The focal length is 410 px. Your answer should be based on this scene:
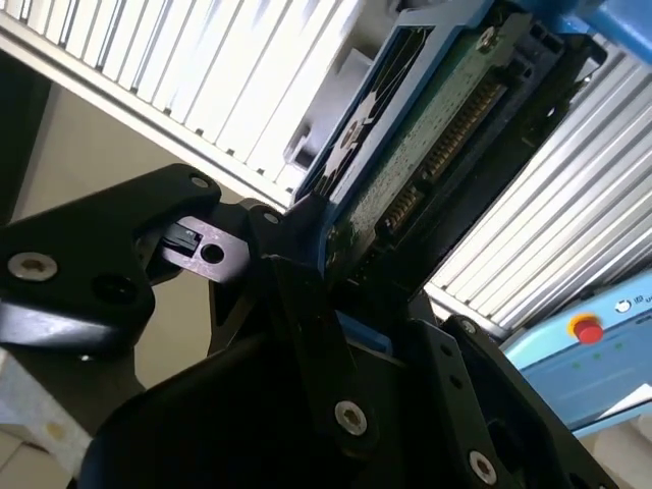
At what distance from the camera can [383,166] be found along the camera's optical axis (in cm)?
12.0

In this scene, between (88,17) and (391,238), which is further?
(88,17)

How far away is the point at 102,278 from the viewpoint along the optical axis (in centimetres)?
7.2

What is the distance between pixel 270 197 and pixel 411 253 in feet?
1.313

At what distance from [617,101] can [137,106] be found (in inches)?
20.24

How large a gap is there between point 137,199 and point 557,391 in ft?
2.060

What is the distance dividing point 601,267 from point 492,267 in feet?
0.426

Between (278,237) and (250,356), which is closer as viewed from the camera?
(250,356)

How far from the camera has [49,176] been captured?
1.492 m

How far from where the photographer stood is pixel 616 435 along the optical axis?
2.873 ft

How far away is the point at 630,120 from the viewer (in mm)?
408

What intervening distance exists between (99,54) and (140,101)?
60 millimetres

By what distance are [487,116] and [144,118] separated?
18.33 inches

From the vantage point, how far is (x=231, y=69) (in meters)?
0.433

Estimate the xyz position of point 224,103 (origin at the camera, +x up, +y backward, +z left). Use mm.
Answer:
(156, -451, 112)

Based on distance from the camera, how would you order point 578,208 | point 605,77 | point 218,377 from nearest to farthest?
1. point 218,377
2. point 605,77
3. point 578,208

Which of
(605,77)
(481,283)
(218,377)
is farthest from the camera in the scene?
(481,283)

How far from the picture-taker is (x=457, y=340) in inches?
4.53

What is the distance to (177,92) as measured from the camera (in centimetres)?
45.2

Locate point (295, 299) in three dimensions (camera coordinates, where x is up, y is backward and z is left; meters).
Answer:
(-0.012, -0.088, 0.006)

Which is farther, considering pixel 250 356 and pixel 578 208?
pixel 578 208

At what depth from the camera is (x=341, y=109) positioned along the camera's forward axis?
0.418 m

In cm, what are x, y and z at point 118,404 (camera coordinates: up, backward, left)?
(-2.5, -6.2, 3.2)
